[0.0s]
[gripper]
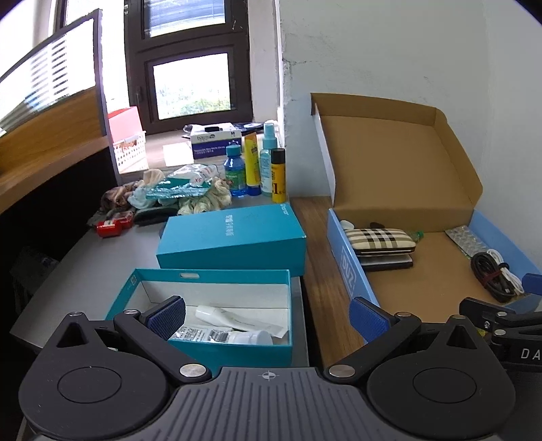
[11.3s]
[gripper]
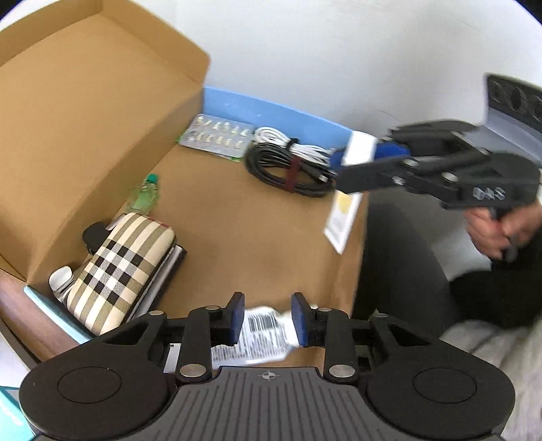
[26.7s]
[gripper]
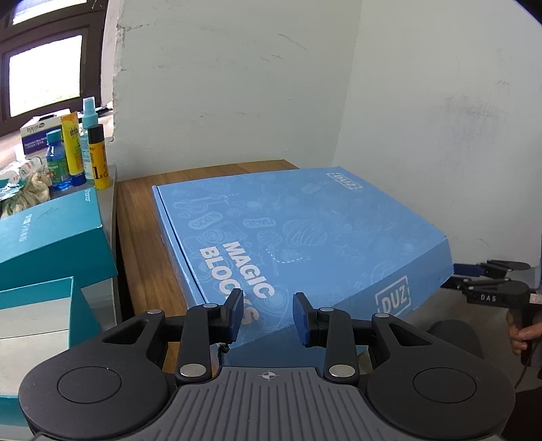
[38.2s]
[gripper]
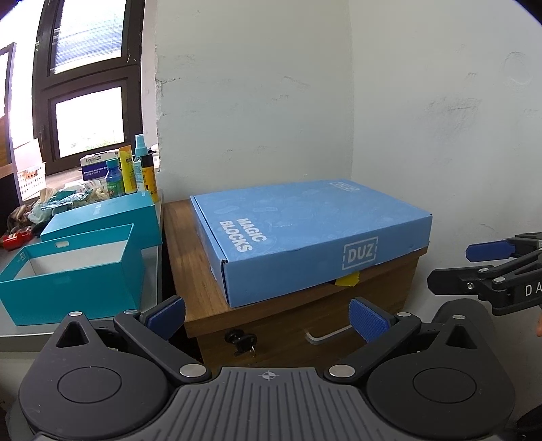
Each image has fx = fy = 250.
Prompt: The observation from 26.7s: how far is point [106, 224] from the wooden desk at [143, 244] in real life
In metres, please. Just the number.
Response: 0.053

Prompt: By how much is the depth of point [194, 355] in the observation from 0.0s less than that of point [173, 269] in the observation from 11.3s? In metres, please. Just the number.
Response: 0.040

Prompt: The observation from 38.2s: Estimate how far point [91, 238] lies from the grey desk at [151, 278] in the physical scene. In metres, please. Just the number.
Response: 0.082

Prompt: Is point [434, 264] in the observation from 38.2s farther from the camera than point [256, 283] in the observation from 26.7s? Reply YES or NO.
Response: YES

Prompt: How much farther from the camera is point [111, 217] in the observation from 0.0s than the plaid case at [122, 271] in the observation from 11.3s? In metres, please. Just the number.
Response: 0.243

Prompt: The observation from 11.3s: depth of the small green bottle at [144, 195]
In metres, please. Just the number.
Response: 0.248

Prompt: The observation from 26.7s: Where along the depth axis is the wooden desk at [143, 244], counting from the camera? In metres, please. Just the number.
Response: 0.286

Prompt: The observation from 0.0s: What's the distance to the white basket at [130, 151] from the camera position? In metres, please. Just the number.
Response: 0.617

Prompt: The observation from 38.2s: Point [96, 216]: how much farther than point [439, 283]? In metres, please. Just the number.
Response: 0.103

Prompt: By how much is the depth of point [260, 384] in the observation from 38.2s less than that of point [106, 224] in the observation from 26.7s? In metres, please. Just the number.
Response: 0.201

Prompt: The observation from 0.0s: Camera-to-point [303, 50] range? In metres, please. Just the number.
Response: 0.426

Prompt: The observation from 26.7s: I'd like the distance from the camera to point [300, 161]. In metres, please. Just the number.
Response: 0.658

